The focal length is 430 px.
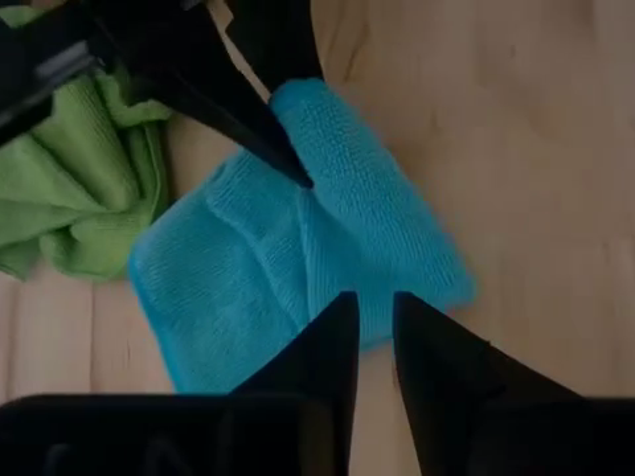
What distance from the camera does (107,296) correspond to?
0.26m

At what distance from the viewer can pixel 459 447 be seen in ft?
0.21

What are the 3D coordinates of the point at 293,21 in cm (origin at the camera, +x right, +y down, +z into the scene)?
(-0.9, -7.8, 15.6)

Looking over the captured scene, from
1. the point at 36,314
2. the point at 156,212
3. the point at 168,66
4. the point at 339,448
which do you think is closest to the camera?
the point at 339,448

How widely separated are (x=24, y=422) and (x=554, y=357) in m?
0.16

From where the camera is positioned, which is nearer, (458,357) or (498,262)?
(458,357)

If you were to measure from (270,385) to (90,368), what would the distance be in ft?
0.77

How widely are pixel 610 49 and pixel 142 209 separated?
0.750 ft

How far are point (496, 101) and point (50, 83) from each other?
0.530 ft

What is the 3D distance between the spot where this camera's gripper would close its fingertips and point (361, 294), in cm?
5.2

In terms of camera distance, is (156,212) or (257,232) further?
(156,212)

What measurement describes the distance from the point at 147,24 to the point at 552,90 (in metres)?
0.15

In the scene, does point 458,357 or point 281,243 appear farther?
point 281,243

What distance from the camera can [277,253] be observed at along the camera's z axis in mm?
172

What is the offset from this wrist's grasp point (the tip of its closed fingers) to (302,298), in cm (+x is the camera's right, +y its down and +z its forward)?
(-2.2, 0.4, 6.0)

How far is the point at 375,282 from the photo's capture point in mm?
160

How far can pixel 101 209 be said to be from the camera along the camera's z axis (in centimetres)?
23.3

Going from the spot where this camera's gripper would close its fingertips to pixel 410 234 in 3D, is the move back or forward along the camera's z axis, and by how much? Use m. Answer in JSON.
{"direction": "forward", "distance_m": 0.046}

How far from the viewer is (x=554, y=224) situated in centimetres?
15.8

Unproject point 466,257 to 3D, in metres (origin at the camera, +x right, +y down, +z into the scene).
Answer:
(0.060, 0.008, 0.170)

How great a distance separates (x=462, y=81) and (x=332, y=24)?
2.98 inches

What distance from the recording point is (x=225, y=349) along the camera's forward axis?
0.19 metres

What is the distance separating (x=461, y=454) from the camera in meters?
0.06

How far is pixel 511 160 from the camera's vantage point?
168 mm

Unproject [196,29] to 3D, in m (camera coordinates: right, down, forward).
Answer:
(-0.038, -0.066, 0.138)

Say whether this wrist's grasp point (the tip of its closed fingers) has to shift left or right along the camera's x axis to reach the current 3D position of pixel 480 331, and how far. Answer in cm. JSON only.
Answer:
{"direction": "right", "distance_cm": 4.7}

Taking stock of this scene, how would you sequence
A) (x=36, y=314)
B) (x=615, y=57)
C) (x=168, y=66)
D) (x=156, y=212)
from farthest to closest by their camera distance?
1. (x=36, y=314)
2. (x=156, y=212)
3. (x=615, y=57)
4. (x=168, y=66)
